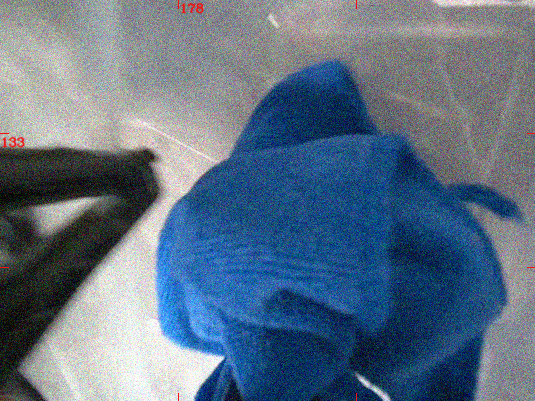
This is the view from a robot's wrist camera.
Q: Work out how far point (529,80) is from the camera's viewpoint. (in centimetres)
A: 9.8
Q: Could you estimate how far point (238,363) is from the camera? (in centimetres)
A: 6.4
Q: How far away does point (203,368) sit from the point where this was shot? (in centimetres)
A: 20.3
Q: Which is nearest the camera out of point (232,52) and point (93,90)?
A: point (232,52)
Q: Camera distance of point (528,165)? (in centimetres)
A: 10.4
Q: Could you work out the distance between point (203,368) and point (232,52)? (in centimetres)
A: 19.1
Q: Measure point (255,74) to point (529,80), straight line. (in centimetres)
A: 10.3
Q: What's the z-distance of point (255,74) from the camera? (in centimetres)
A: 13.4
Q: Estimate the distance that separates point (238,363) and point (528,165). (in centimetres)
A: 11.6
